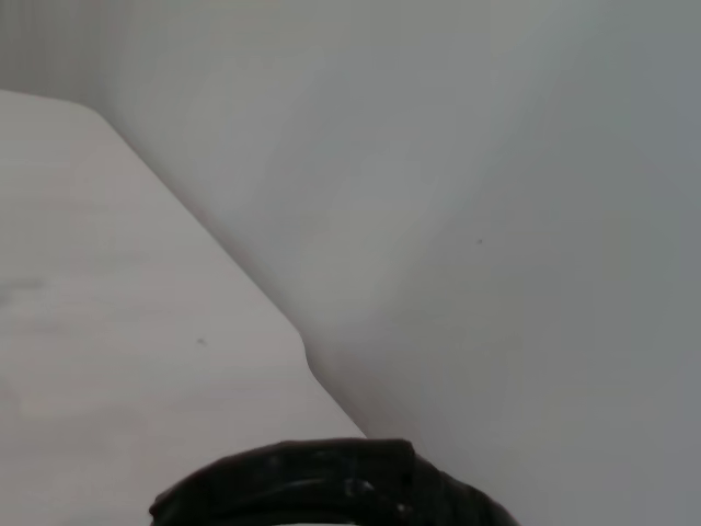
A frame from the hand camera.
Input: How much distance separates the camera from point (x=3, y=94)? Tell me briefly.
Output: Point (x=3, y=94) has a depth from the camera of 0.669 meters.
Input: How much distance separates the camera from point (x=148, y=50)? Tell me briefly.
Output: Point (x=148, y=50) has a depth from the camera of 0.695 meters.
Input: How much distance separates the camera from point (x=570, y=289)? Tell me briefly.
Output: Point (x=570, y=289) has a depth from the camera of 0.404 meters.
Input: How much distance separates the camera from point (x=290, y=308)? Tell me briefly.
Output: Point (x=290, y=308) has a depth from the camera of 0.570 meters.
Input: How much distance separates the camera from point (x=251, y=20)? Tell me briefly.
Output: Point (x=251, y=20) has a depth from the camera of 0.584 meters.
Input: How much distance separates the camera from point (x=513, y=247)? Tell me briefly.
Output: Point (x=513, y=247) has a depth from the camera of 0.428 meters.
